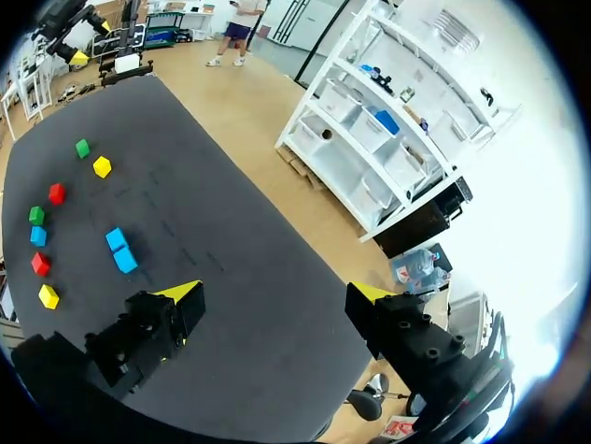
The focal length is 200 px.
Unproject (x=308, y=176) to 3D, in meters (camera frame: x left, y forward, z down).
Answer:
(-0.110, 1.610, -0.379)

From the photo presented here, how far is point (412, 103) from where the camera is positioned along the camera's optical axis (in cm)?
114.8

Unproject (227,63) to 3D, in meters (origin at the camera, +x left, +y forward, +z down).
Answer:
(1.027, 2.216, -2.497)

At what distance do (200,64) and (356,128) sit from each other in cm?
249.9

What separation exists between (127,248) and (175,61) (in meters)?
3.20

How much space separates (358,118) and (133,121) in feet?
4.10

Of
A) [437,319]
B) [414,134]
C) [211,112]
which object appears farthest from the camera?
[211,112]

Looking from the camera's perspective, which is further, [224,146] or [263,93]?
[263,93]

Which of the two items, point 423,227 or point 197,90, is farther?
point 197,90

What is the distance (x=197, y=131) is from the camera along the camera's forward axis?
436 millimetres

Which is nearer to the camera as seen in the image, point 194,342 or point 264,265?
point 194,342

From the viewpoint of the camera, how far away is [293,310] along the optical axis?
1.161 ft

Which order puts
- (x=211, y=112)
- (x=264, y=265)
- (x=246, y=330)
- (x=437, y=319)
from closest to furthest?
(x=246, y=330) < (x=264, y=265) < (x=437, y=319) < (x=211, y=112)

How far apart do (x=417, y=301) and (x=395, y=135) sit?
1.34m

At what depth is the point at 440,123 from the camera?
0.82 metres

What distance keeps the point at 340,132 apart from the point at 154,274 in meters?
1.34

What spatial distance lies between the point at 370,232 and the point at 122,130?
163.6 centimetres

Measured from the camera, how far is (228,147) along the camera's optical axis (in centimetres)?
142.3

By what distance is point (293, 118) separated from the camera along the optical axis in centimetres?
140.5

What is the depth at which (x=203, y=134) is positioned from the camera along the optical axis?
0.44m

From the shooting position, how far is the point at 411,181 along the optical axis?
3.779 feet

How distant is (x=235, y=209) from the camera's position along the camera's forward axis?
0.39 meters

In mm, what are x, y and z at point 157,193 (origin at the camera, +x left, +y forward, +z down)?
(273, 320, -56)
